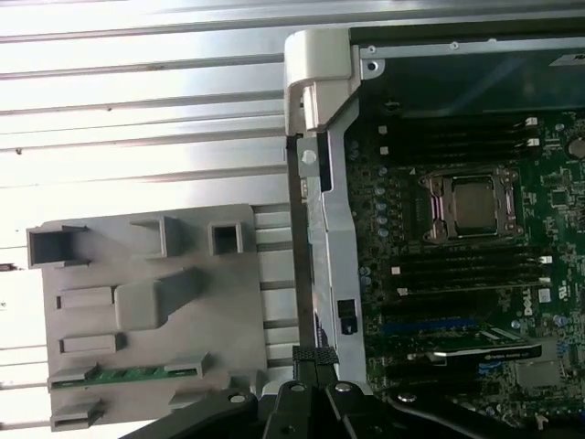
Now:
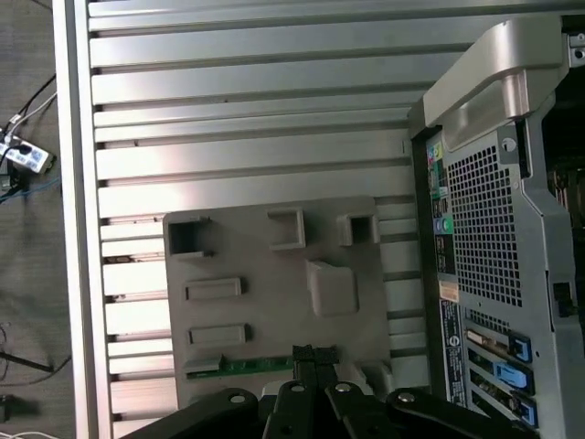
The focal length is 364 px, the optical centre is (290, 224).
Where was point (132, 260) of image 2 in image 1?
[14, 268]
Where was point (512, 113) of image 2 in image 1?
[310, 125]
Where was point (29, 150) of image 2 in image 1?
out of view
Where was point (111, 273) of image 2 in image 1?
out of view
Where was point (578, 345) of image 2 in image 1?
[359, 363]
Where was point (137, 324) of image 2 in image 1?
[15, 331]
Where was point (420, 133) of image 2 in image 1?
[288, 141]
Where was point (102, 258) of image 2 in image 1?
out of view
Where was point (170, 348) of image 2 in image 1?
[47, 356]
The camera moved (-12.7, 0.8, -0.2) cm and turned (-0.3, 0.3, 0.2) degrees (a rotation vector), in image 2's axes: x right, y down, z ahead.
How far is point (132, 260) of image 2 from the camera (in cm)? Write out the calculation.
Match in image 1: (14, 268)
Lens distortion: small
Without the rotation = (14, 268) rotated by (0.3, -0.3, -0.2) degrees = (11, 267)
Disparity in x = 11 - 132 = -121 px
Pixels from centre = 11 - 290 = -279 px
Depth = (focal length * move right - pixels from centre * move ahead) / disparity = (364 * (-12.7) - (-279) * (-0.2)) / (-121) = (-4622.8 - 55.8) / (-121) = -4678.6 / (-121) = 38.7 cm
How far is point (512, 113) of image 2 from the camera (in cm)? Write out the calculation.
Match in image 1: (310, 125)
Lens distortion: small
Without the rotation = (310, 125) rotated by (0.3, -0.3, -0.2) degrees = (308, 123)
Disparity in x = 308 - 512 = -204 px
Pixels from centre = 308 - 290 = 18 px
Depth = (focal length * move right - pixels from centre * move ahead) / disparity = (364 * (-12.7) - 18 * (-0.2)) / (-204) = (-4622.8 - (-3.6)) / (-204) = -4619.2 / (-204) = 22.6 cm
